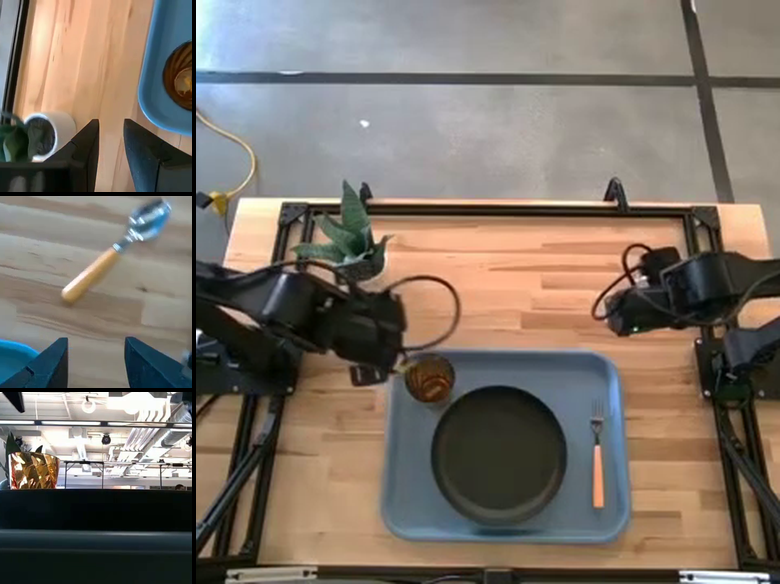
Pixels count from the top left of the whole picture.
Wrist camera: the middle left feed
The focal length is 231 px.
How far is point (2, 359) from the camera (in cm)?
30.9
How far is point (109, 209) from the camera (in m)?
0.335
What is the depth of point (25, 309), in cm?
31.8
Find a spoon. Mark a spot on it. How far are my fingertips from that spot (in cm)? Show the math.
Where the fingertips would meet: pixel (99, 346), depth ≈ 10.9 cm
Spoon: pixel (119, 246), depth ≈ 32.9 cm
Ahead = object depth - fingertip depth = 32.9 - 10.9 = 22.0 cm
Right of the fingertips ≈ 5.0 cm
Down from the fingertips ≈ -10.5 cm
Total distance = √(ahead² + right² + down²) = √(22.0² + 5.0² + (-10.5)²) = 24.9 cm
